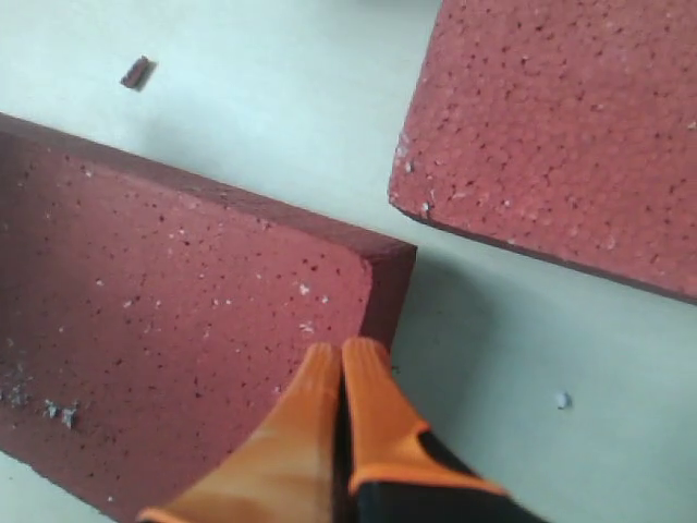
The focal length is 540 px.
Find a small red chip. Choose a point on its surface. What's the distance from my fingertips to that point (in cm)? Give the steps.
Where the fingertips would meet: at (345, 382), depth ≈ 12.0 cm
Small red chip: at (135, 71), depth ≈ 26.4 cm
Ahead = object depth - fingertip depth = 26.4 - 12.0 = 14.4 cm
Right of the fingertips ≈ -10.3 cm
Down from the fingertips ≈ -11.4 cm
Total distance = sqrt(ahead^2 + right^2 + down^2) = sqrt(14.4^2 + (-10.3)^2 + (-11.4)^2) = 21.1 cm
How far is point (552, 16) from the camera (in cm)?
15.8
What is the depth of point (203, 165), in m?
0.249
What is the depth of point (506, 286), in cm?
20.5
